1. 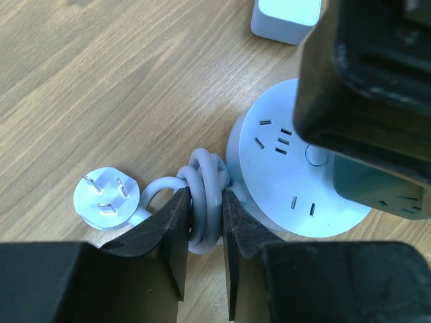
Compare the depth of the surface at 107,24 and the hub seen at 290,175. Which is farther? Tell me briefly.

The surface at 107,24 is farther.

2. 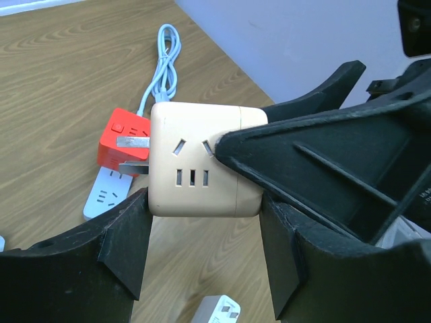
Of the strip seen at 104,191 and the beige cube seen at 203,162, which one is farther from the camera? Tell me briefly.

The strip is further away.

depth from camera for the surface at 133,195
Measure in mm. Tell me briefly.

Depth: 132 mm.

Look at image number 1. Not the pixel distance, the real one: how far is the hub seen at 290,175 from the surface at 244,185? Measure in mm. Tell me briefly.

Straight line: 28 mm.

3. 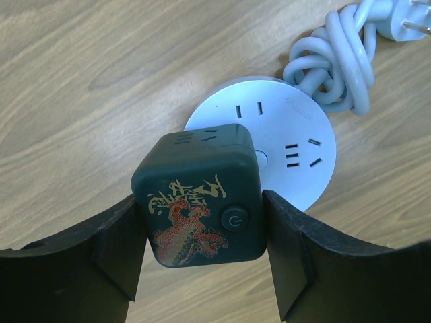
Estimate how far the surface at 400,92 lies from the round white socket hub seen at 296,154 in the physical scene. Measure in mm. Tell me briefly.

Around 95 mm, point to point.

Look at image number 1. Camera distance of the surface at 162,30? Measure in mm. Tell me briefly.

Estimated at 192 mm.

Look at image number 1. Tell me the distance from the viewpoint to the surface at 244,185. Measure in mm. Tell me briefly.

Roughly 152 mm from the viewpoint.

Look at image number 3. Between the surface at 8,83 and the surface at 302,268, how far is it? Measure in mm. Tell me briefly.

228 mm or so.

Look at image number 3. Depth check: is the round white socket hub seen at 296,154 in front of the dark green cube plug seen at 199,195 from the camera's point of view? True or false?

false

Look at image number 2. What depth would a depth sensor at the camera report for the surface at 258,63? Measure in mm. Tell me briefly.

Approximately 633 mm.

